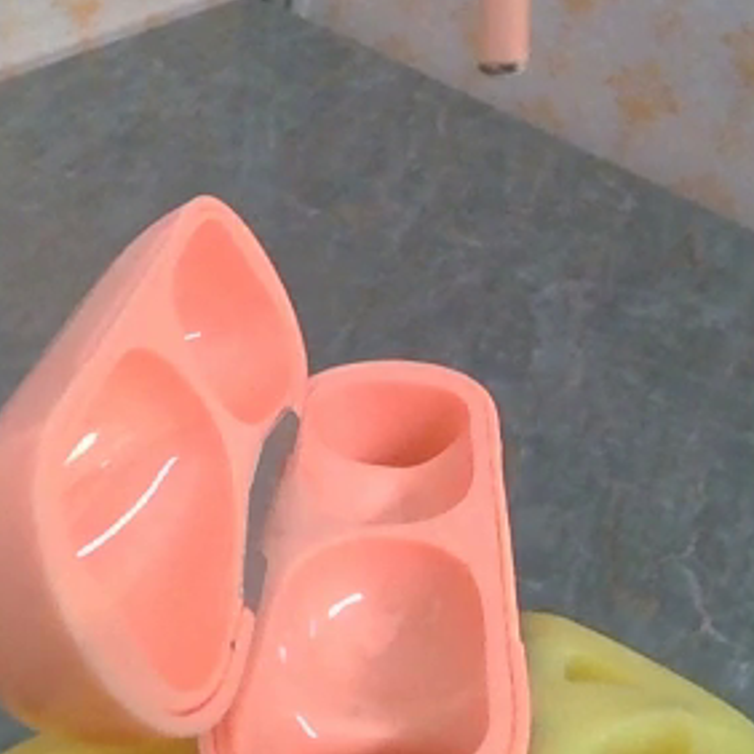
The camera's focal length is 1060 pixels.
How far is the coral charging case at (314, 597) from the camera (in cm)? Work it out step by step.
Actual size ≈ 4.0 cm
Opposite edges: (19, 389), (526, 747)
Apparent size = √((526 - 19)² + (747 - 389)²) = 621 px
Depth = focal length · actual size / apparent size = 1060 · 4.0 / 621 = 6.8 cm
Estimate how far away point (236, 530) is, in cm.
7.7
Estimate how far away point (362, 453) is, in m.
0.105
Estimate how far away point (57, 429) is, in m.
0.064
